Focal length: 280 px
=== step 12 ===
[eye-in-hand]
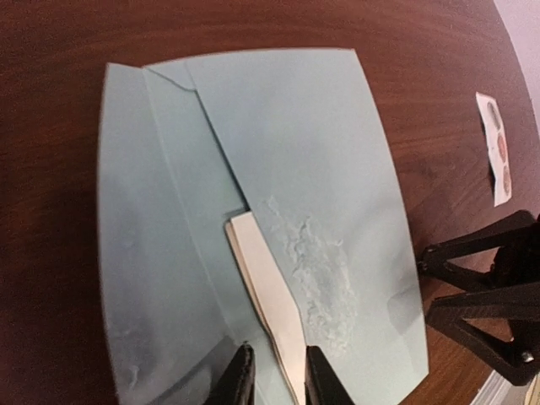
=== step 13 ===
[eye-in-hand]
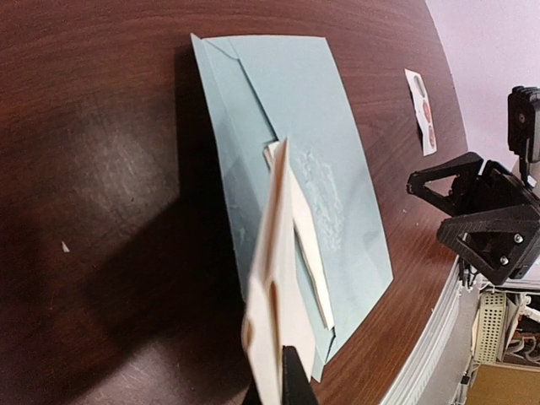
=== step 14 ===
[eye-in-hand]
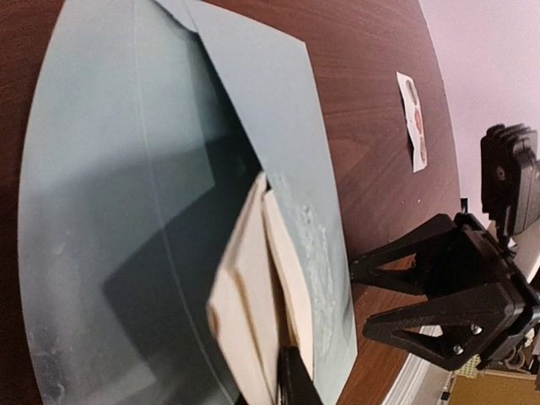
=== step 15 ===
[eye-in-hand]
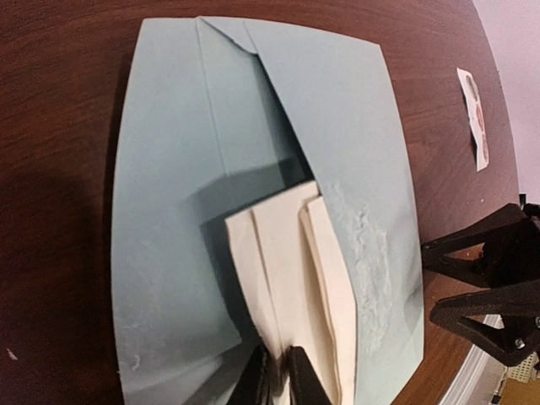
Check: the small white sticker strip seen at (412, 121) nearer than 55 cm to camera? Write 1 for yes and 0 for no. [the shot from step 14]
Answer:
1
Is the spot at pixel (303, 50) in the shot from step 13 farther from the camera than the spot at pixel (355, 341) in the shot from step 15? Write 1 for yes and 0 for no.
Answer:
1
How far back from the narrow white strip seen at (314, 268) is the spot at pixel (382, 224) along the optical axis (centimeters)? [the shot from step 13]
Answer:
About 6.8 cm.
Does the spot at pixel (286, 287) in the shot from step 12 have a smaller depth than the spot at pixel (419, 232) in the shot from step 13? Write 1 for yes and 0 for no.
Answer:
1
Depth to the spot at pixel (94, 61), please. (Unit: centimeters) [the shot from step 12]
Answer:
About 8.0 cm.
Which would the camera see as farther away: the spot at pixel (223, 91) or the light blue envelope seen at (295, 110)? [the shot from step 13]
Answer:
The light blue envelope seen at (295, 110).
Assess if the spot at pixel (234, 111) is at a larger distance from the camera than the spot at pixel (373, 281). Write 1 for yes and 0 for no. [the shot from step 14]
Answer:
0
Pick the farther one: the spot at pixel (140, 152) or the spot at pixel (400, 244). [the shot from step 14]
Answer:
The spot at pixel (400, 244).
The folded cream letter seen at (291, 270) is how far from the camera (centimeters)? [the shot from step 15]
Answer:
About 8.9 cm.
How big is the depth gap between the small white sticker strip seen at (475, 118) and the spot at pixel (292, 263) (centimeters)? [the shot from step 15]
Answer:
About 16.3 cm.
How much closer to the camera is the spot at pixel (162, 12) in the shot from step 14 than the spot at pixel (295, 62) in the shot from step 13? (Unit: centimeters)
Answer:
8.2 cm.
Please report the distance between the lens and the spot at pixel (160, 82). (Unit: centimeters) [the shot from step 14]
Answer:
About 9.0 cm.
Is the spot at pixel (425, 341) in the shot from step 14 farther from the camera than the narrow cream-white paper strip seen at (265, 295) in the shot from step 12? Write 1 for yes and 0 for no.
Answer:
1
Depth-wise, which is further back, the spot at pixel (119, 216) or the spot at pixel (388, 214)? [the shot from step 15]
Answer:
The spot at pixel (388, 214).
